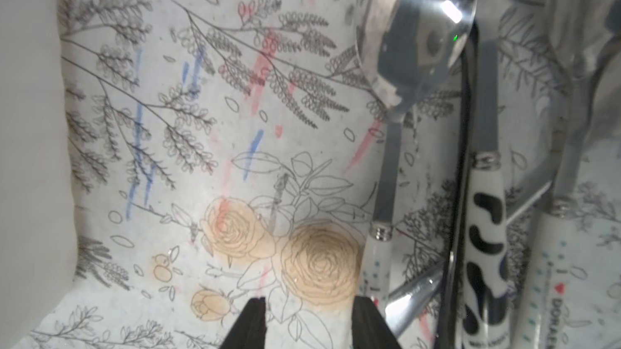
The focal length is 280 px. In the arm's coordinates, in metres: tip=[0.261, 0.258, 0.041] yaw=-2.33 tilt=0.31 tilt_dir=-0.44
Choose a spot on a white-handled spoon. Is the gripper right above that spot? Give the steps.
White-handled spoon: pixel (414, 10)
Going straight down, the gripper lands at: (316, 266)
Error right in the picture ≈ 0.029 m
Error up in the picture ≈ 0.090 m
Picture right, in the arm's axes = (cos(yaw), sin(yaw)) = (cos(-2.33), sin(-2.33)) = (-0.688, -0.725)
Picture up, in the arm's axes = (-sin(yaw), cos(yaw)) = (0.725, -0.688)
Move = error right · picture right + error up · picture up = 0.029 · (-0.688, -0.725) + 0.090 · (0.725, -0.688) = (0.045, -0.083) m
Goal = tip + move = (0.261, 0.258) + (0.045, -0.083) = (0.306, 0.175) m
Distance to move = √(0.045² + (-0.083)²) = 0.094 m
Lined up (within 0.02 m)? 0.094 ≥ 0.02, so no
